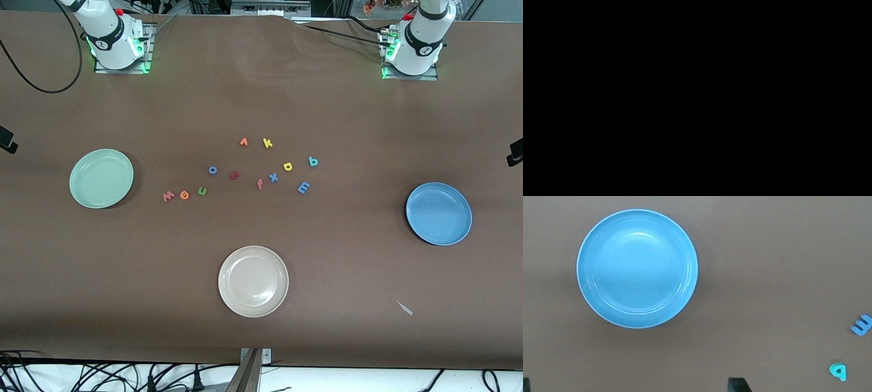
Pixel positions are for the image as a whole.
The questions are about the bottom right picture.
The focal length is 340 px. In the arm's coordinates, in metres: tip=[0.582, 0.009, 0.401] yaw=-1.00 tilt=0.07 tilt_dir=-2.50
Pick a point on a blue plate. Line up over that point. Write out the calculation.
Blue plate: at (637, 268)
Where the gripper would land: (643, 258)
Gap right in the picture ≈ -0.010 m
Gap up in the picture ≈ -0.016 m
Picture right, in the arm's axes = (cos(yaw), sin(yaw)) = (cos(-1.00), sin(-1.00)) = (0.540, -0.841)
Picture up, in the arm's axes = (-sin(yaw), cos(yaw)) = (0.841, 0.540)
Move = gap right × picture right + gap up × picture up = -0.010 × (0.540, -0.841) + (-0.016) × (0.841, 0.540) = (-0.019, 0.000) m
New position = tip + move = (0.582, 0.009) + (-0.019, 0.000) = (0.563, 0.009) m
Distance to move = √((-0.019)² + 0.000²) = 0.019 m
Lined up before the move (within 0.02 m)? 0.019 < 0.02, so yes
